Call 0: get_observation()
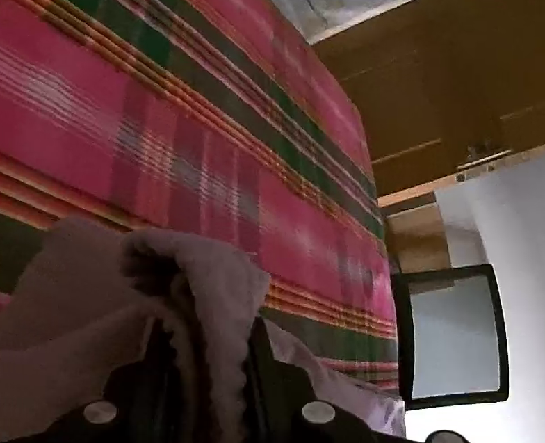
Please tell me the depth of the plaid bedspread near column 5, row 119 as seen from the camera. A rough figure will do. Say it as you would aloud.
eighteen centimetres
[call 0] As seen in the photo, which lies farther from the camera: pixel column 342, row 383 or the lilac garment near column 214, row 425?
pixel column 342, row 383
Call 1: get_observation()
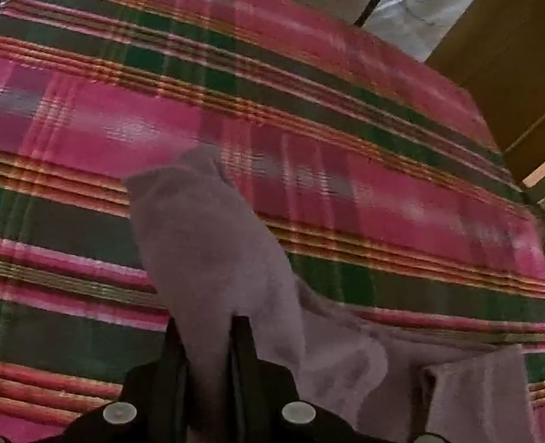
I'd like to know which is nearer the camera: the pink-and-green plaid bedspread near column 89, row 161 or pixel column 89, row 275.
pixel column 89, row 275
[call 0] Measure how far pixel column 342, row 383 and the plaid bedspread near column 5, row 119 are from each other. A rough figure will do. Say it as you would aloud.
thirty-three centimetres
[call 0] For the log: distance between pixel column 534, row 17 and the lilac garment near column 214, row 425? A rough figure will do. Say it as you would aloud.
one hundred seventy centimetres
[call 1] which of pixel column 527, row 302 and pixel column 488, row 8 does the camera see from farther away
pixel column 488, row 8
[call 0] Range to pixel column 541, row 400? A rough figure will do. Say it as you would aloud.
one hundred one centimetres
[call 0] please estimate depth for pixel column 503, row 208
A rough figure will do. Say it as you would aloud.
one hundred thirty-one centimetres
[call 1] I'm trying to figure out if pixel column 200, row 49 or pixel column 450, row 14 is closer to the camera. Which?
pixel column 200, row 49
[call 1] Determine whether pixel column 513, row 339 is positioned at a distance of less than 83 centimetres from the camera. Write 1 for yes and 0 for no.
1
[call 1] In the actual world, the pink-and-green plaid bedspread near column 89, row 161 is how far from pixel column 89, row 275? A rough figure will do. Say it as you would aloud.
nine centimetres
